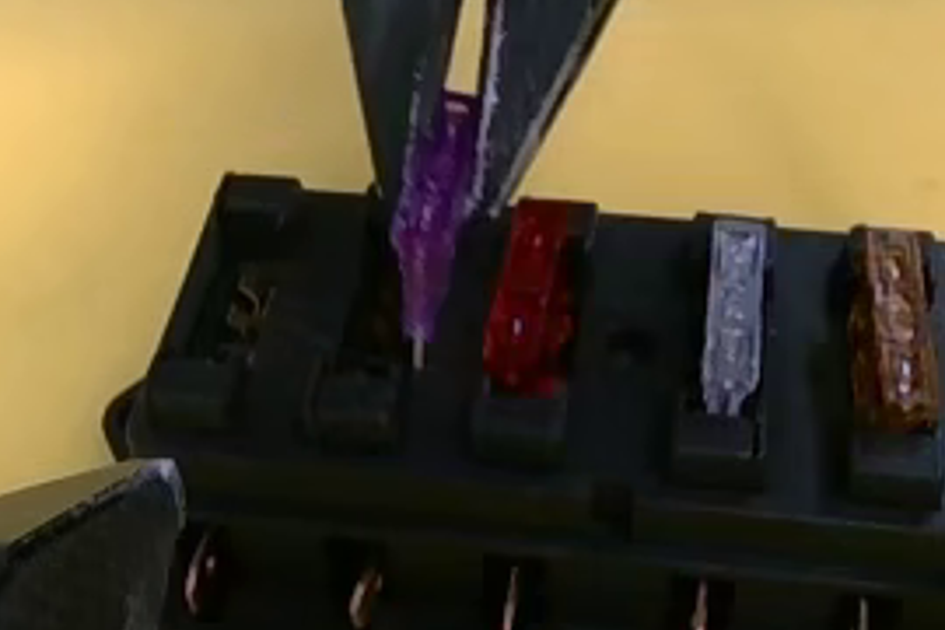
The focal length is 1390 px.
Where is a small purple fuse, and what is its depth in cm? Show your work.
Location: (446, 152)
Opposite edges: (407, 335), (455, 95)
Size in pixels = √((455 − 407)² + (335 − 95)²) = 245 px
Physical size ≈ 2.1 cm
Distance from the camera = focal length × physical size / size in pixels = 1390 × 2.1 / 245 = 11.9 cm
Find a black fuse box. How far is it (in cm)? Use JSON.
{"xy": [435, 537], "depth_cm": 12.5}
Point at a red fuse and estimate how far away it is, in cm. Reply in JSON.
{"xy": [530, 313], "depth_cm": 12.5}
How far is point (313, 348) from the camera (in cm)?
12.8
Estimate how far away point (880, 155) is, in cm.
18.0
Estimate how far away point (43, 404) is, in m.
0.161
